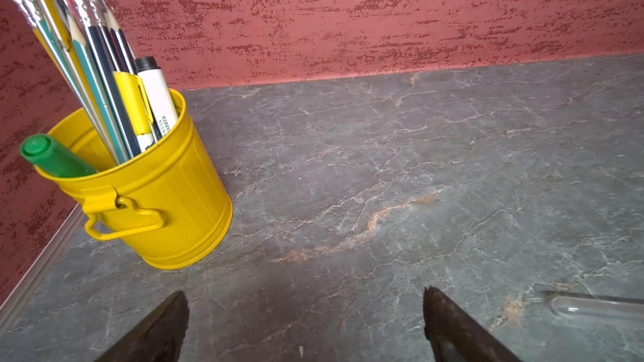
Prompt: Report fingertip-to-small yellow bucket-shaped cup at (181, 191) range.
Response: Distance is 4.8 in.

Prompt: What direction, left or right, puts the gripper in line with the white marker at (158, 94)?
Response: My answer: left.

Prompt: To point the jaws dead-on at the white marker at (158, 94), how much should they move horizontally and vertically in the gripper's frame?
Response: Move the gripper 4.4 in left and 2.1 in up.

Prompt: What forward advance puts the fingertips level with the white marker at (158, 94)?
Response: Roughly 4.7 in.

